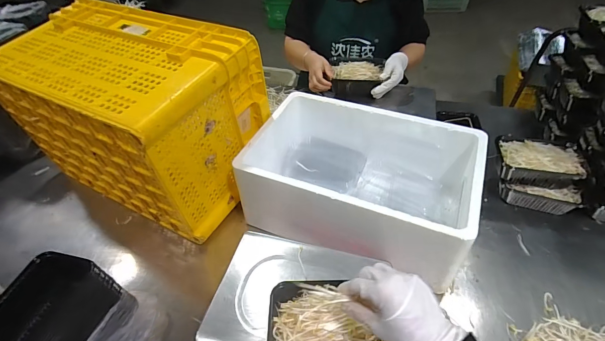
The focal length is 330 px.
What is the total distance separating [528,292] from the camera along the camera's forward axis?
678mm

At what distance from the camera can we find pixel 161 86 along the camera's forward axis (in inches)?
23.63

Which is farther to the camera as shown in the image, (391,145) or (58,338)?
(391,145)

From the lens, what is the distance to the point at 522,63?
81.27 inches

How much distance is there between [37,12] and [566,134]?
1.622m

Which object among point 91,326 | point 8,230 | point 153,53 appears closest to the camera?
point 91,326

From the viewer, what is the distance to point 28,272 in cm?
53.4

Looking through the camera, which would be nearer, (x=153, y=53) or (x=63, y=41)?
(x=153, y=53)

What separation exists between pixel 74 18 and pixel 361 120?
2.435 ft

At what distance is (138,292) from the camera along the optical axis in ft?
2.229

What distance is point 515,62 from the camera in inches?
84.28

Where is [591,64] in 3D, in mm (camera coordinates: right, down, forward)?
(713, -262, 823)

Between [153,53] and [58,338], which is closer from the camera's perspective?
[58,338]

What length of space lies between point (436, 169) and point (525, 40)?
1.972 meters

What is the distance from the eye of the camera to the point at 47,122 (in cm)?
72.0

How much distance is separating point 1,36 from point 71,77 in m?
0.524

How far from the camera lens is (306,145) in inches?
35.45

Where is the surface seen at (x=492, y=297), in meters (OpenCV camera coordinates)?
(0.384, 0.257, 0.674)

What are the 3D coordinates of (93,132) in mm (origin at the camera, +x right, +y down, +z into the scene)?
(-385, -70, 614)

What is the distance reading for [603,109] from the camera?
76.9cm

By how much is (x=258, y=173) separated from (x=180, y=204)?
0.580ft

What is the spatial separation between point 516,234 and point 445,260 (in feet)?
0.940

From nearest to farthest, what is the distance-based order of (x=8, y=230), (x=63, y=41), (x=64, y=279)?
(x=64, y=279), (x=63, y=41), (x=8, y=230)
